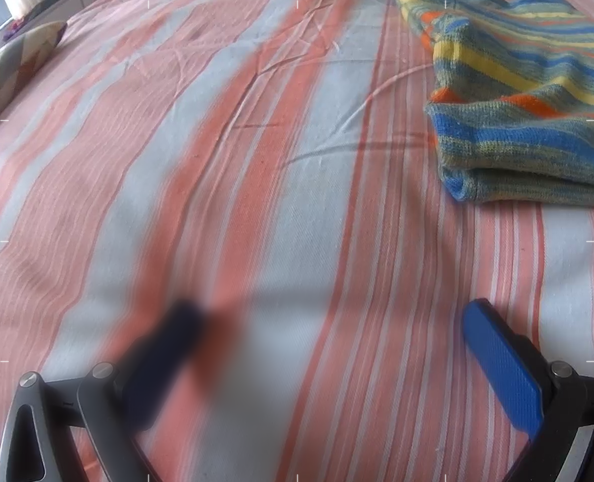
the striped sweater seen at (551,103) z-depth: 9.3 cm
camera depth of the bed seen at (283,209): 10.3 cm
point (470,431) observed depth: 6.2 cm
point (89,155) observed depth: 14.2 cm
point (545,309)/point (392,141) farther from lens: point (392,141)
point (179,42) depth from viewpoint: 19.6 cm
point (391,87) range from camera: 12.7 cm
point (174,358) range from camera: 7.5 cm
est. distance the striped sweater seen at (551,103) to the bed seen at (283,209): 12.7 cm
